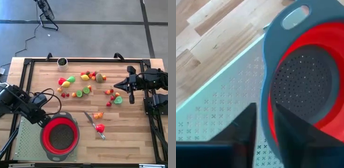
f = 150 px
the red strainer at x=328, y=89 lateral offset from the jaws = Right by 12.9 cm
forward reach from the jaw tips to the red strainer at x=328, y=89 = 15.3 cm
